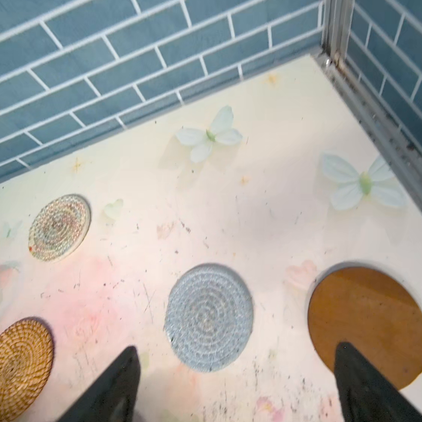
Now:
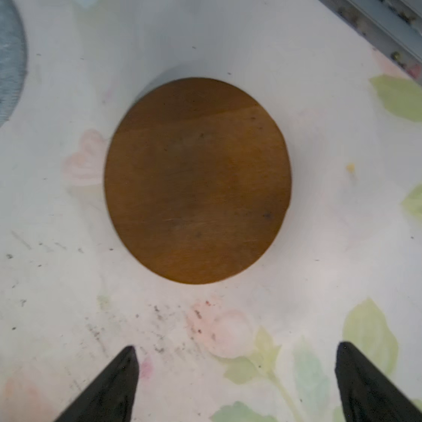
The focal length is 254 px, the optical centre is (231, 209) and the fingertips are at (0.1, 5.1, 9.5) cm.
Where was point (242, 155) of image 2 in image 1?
[401, 327]
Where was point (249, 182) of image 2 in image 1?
[400, 344]
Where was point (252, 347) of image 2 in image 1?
out of view
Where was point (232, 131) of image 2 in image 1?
[399, 312]
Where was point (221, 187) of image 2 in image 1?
[382, 337]
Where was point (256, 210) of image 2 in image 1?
[399, 363]
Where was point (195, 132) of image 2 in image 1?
[377, 300]
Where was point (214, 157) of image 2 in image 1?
[383, 319]
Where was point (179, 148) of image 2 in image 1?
[365, 302]
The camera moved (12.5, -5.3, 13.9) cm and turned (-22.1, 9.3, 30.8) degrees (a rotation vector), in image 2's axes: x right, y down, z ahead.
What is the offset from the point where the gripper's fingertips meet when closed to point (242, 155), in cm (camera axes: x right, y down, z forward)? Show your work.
Same point in image 1: (401, 327)
Lens distortion: small
Corrected for the turn = (401, 327) rotated by (22.1, -9.3, -30.8) degrees = (351, 142)
Shift in x = 351 − 242 = 109 px
Pixels from centre = 351 − 231 = 120 px
Depth = (focal length × move right − pixels from centre × move ahead) ÷ shift = (254 × 12.5 − 120 × 13.9) ÷ 109 = (3175 − 1668) ÷ 109 = 1507 ÷ 109 = 13.8 cm
Right of the camera ≈ 0.6 cm
Down from the camera ≈ -2.8 cm
From the fingertips = (right, down, depth) − fingertips = (0.6, -2.8, 13.8) − (0.1, 5.1, 9.5) = (0.5, -7.9, 4.3) cm
Between the fingers? no
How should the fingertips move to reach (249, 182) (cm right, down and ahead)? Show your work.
Same point in image 1: (400, 344)
Lens distortion: small
Corrected for the turn = (400, 344) rotated by (22.1, -9.3, -30.8) degrees = (354, 155)
Shift in x = 354 − 249 = 105 px
Pixels from centre = 354 − 231 = 123 px
Depth = (focal length × move right − pixels from centre × move ahead) ÷ shift = (254 × 12.5 − 123 × 13.9) ÷ 105 = (3175 − 1709.7) ÷ 105 = 1465.3 ÷ 105 = 14.0 cm
Right of the camera = (x − centre x) × depth ÷ focal length = (249 − 231) × 14.0 ÷ 254 = 1.0 cm
Down from the camera = (y − centre y) × depth ÷ focal length = (182 − 209) × 14.0 ÷ 254 = -1.5 cm
From the fingertips = (right, down, depth) − fingertips = (1.0, -1.5, 14.0) − (0.1, 5.1, 9.5) = (0.9, -6.6, 4.5) cm
Between the fingers? no
